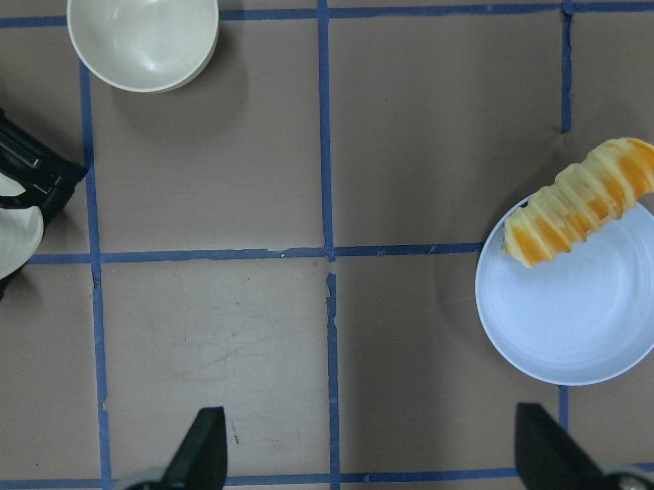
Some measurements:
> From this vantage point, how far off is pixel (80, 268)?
49 cm
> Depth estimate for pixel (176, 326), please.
49 cm
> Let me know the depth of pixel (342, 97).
48 cm
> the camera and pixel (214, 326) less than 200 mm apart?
No
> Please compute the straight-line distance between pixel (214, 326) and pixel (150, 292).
7 cm
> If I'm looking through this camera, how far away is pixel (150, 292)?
49 cm
